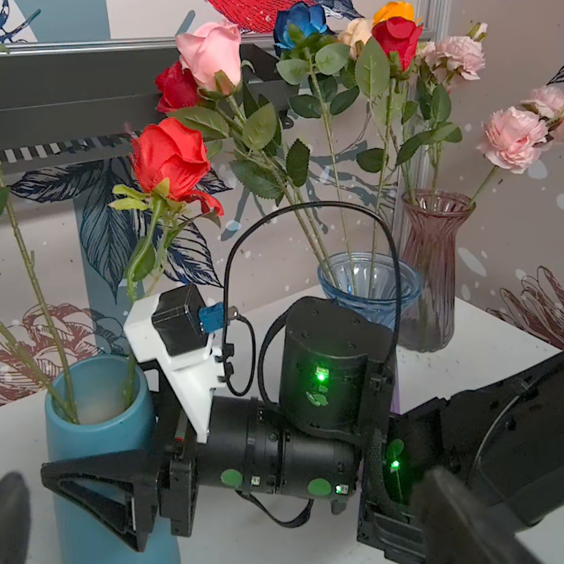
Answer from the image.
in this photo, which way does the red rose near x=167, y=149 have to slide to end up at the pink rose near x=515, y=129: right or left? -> right
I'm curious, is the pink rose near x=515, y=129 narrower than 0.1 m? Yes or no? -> yes
